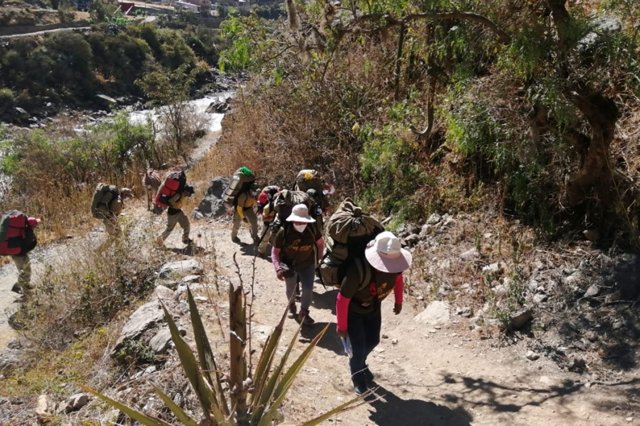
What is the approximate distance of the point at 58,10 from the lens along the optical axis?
46.9 metres

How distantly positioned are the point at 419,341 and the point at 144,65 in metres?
41.8

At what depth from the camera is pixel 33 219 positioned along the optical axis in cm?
736

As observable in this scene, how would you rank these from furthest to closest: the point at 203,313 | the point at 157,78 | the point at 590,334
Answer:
the point at 157,78
the point at 203,313
the point at 590,334

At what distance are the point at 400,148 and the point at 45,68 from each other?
3589 cm

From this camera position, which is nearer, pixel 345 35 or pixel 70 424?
pixel 70 424

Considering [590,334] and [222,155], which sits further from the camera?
[222,155]

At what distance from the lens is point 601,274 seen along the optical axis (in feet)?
16.2

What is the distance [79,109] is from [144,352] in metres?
34.5

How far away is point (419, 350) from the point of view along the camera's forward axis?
504 cm

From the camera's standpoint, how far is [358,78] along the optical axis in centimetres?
1037

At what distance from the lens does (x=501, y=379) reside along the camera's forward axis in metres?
4.33

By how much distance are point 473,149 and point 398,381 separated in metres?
3.57

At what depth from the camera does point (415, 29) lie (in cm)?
881

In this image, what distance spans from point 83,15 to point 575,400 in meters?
57.3

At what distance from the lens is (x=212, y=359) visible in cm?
253

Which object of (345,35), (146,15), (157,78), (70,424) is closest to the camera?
(70,424)

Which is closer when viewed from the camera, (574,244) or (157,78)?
(574,244)

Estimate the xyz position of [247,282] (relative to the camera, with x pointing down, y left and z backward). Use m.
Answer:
(0.98, 1.02, -6.79)

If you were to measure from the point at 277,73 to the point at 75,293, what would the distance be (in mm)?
5107

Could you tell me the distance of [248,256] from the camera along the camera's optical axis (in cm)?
786

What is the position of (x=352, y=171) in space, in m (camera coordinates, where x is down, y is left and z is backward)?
(-0.80, -0.63, -9.38)

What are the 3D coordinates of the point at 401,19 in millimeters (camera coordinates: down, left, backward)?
(-2114, -887, -5270)
